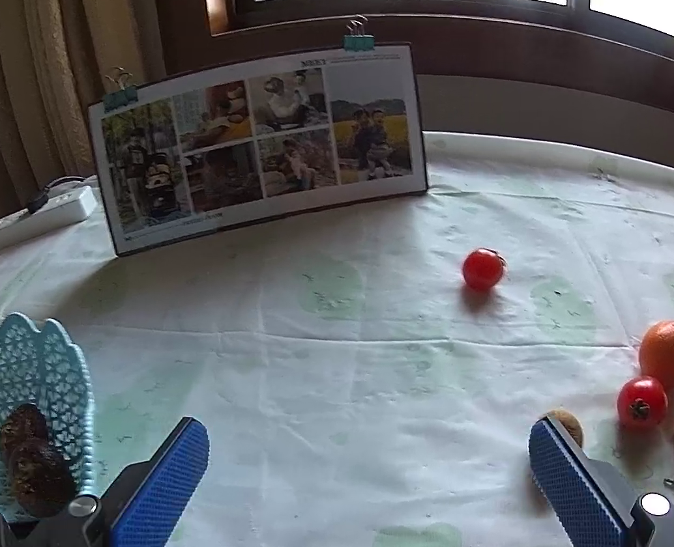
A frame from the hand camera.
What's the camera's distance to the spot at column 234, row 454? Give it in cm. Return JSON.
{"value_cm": 16.9}

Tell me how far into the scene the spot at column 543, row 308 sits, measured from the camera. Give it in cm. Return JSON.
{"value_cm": 22.8}

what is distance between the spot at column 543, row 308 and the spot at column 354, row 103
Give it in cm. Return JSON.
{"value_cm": 22.9}

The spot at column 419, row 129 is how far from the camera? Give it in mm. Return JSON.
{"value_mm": 346}

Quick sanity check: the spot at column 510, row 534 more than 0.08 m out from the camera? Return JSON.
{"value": true}

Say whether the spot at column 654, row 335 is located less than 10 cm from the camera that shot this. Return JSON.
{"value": false}

